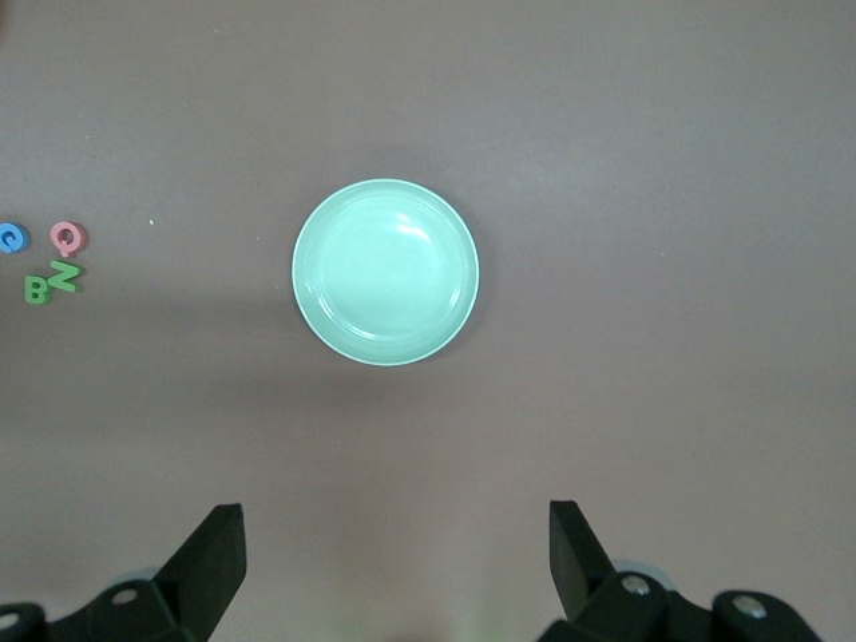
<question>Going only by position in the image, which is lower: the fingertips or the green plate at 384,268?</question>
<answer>the fingertips</answer>
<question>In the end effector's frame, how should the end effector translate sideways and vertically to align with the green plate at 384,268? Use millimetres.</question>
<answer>left 36 mm / up 72 mm</answer>
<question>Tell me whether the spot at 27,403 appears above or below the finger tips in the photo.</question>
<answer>above</answer>
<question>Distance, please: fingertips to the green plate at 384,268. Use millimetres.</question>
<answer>approx. 423 mm</answer>
